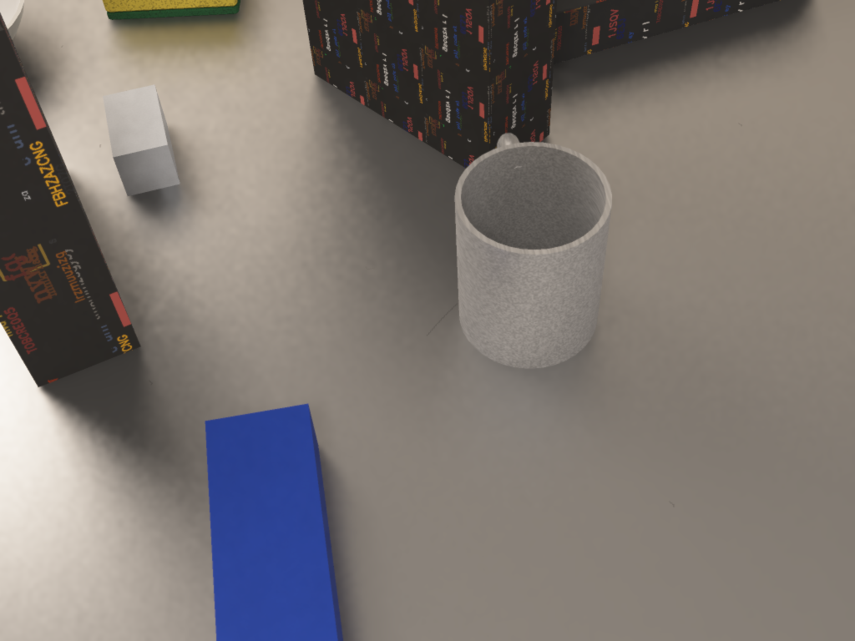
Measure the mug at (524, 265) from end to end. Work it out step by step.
Real span: about 11.8 cm
Edge pixels: (512, 366), (540, 143)
Apparent span = sqrt((540 - 512)^2 + (366 - 143)^2) = 225 px
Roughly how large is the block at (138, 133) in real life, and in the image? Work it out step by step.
Real span: about 6.7 cm
Edge pixels: (128, 90), (151, 190)
Apparent span = sqrt((151 - 128)^2 + (190 - 90)^2) = 103 px
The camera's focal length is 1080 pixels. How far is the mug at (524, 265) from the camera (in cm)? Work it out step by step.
Distance = focal length * real span / apparent span = 1080 * 11.8 / 225 = 56.6 cm
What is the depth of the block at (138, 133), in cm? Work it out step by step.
Distance = focal length * real span / apparent span = 1080 * 6.7 / 103 = 70.3 cm
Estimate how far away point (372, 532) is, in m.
0.522
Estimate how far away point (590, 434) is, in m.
0.550
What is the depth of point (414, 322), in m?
0.600
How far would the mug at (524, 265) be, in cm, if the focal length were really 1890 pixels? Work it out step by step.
Distance = focal length * real span / apparent span = 1890 * 11.8 / 225 = 99.1 cm
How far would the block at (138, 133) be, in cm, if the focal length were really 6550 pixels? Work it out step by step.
Distance = focal length * real span / apparent span = 6550 * 6.7 / 103 = 426.1 cm
